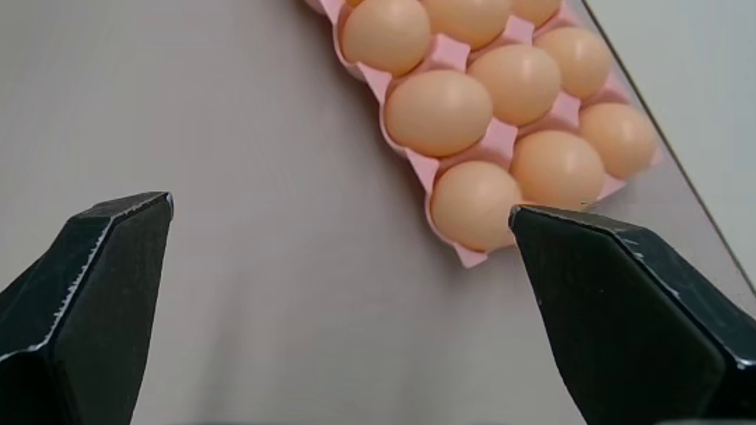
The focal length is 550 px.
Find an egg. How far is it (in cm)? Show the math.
Pixel: (518, 76)
Endpoints: (498, 48), (542, 114)
Apparent size = sqrt((542 - 498)**2 + (114 - 48)**2) = 79 px
Actual size ~ 3.8 cm
Distance = focal length * actual size / apparent size = 550 * 3.8 / 79 = 26.5 cm
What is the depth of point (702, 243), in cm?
29.3
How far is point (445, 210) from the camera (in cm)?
23.5
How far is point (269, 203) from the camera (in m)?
0.246
